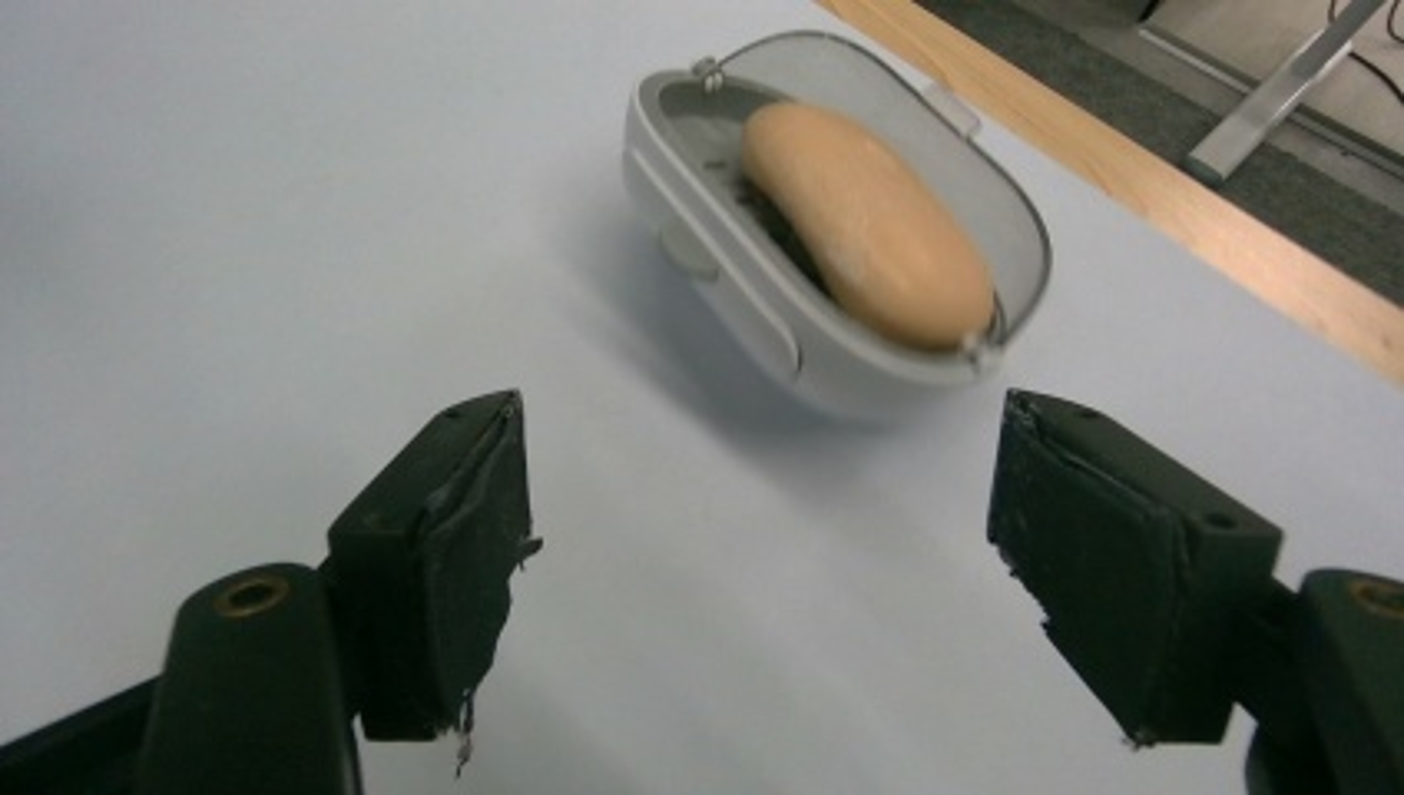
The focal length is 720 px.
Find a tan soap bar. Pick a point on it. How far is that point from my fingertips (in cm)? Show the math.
Where the fingertips would meet: at (757, 438), depth ≈ 11.2 cm
Tan soap bar: at (895, 253), depth ≈ 17.9 cm
Ahead = object depth − fingertip depth = 17.9 − 11.2 = 6.7 cm
Right of the fingertips ≈ 4.0 cm
Down from the fingertips ≈ -4.2 cm
Total distance = √(ahead² + right² + down²) = √(6.7² + 4.0² + (-4.2)²) = 8.9 cm
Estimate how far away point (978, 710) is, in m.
0.19
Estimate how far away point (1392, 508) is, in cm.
21.9
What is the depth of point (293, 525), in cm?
20.0
